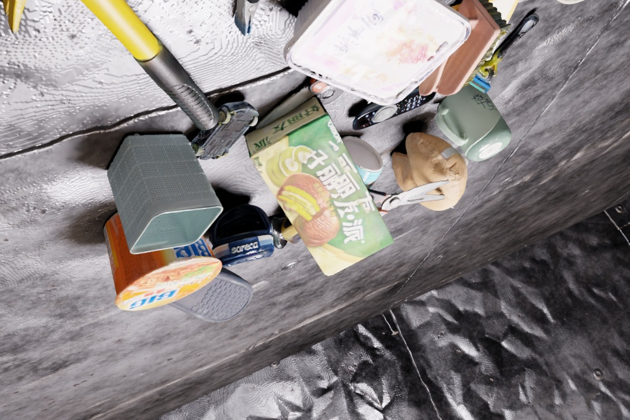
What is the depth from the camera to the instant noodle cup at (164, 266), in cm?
83.1
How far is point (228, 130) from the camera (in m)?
0.693
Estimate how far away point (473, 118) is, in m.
0.918
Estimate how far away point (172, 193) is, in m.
0.640
